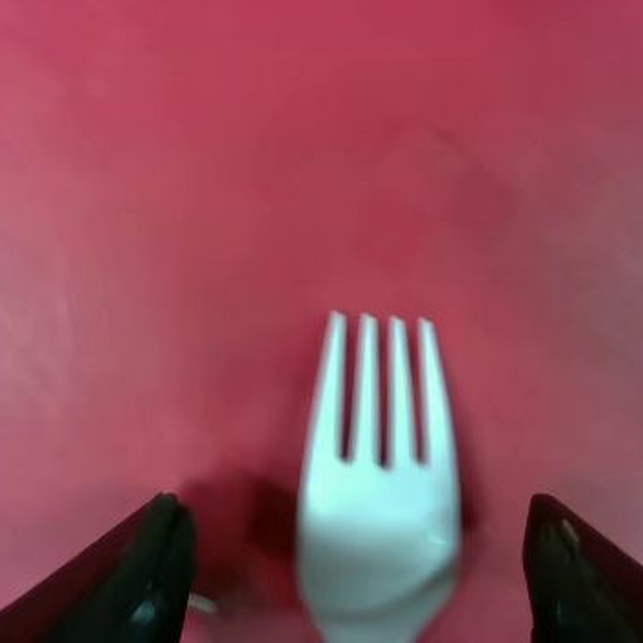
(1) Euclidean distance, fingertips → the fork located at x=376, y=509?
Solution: 6 millimetres.
